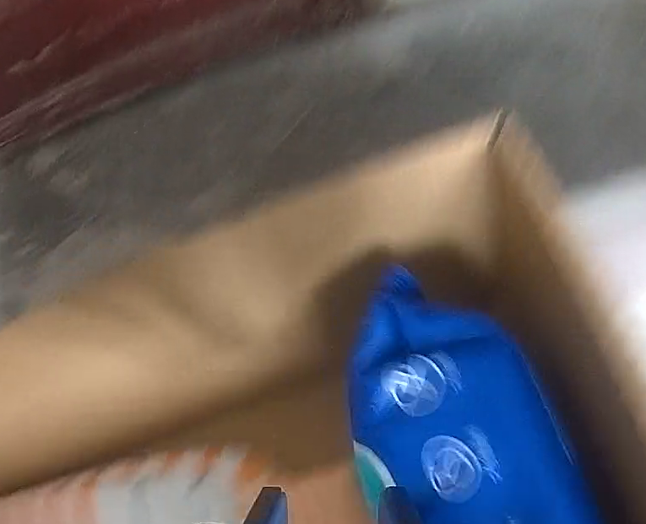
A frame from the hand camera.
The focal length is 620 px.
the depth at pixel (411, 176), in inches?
6.8 inches
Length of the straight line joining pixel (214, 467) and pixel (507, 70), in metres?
0.828 metres
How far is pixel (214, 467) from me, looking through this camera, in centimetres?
22.9 centimetres
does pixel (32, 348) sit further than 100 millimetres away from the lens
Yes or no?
Yes
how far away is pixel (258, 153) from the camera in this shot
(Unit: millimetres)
927 millimetres
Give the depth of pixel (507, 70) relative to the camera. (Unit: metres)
0.897 metres
